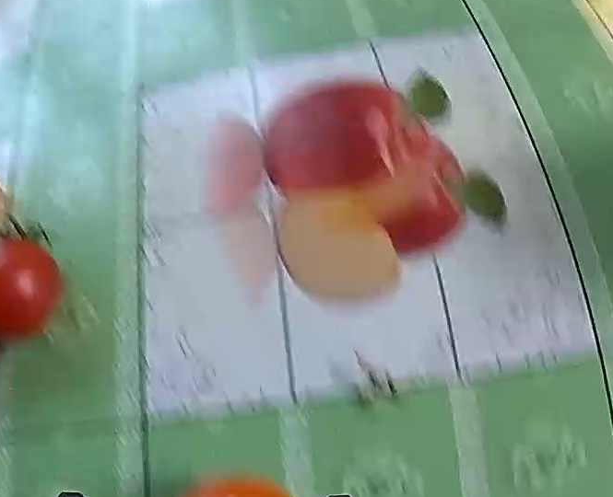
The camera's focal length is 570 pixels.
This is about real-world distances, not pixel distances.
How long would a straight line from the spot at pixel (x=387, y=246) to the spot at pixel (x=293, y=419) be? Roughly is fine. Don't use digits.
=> Six centimetres.
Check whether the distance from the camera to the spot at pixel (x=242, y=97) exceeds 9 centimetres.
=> Yep.
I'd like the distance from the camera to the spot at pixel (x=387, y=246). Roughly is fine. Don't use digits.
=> Eighteen centimetres.
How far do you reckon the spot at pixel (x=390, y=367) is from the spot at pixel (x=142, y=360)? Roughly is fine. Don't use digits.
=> Eight centimetres.
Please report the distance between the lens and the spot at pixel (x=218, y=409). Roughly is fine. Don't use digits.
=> Sixteen centimetres.
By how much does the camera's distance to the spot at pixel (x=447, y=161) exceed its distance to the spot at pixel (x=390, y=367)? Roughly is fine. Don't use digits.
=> Three centimetres.
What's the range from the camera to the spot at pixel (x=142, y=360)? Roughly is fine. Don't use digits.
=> Seventeen centimetres.
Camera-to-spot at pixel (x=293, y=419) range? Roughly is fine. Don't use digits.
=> Sixteen centimetres.
